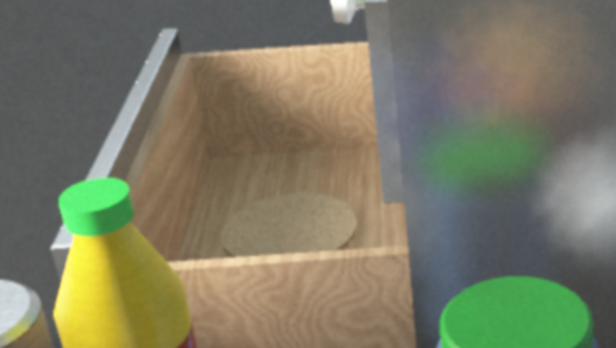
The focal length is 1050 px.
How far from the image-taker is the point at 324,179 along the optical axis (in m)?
0.852

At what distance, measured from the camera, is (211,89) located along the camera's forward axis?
2.873 feet

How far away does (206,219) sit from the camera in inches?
32.18

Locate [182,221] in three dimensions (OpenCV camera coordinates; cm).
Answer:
(-9.2, 3.5, 80.0)

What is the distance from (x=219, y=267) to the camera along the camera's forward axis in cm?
59.1

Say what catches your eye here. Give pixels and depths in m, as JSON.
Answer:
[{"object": "coaster", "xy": [289, 226], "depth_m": 0.787}]

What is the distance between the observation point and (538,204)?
54.0cm

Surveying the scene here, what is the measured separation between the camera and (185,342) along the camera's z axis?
0.519 meters

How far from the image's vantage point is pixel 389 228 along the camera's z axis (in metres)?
0.775

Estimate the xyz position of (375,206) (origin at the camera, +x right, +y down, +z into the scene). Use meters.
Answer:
(0.052, 0.025, 0.805)

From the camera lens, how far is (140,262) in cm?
49.8
